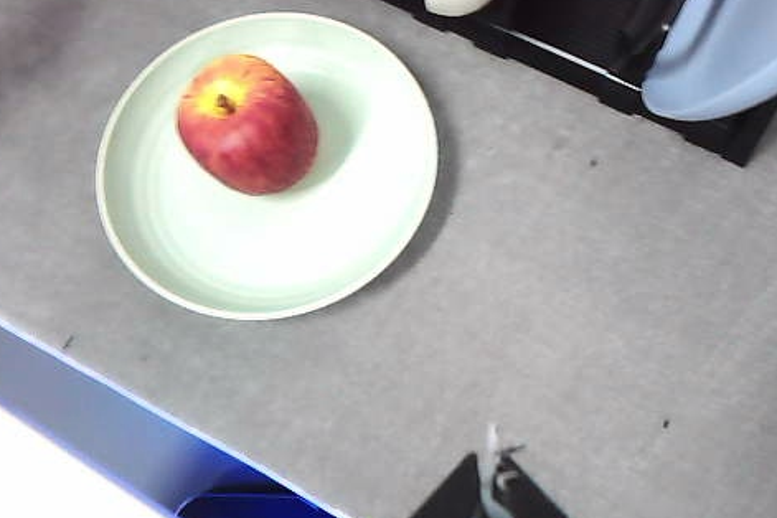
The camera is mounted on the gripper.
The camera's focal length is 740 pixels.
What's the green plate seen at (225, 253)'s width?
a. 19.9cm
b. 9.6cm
a. 19.9cm
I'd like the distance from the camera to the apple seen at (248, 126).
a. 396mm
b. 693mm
a. 396mm
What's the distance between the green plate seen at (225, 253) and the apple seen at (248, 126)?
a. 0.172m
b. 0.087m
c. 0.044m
b. 0.087m
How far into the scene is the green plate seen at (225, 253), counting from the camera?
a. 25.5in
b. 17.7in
b. 17.7in
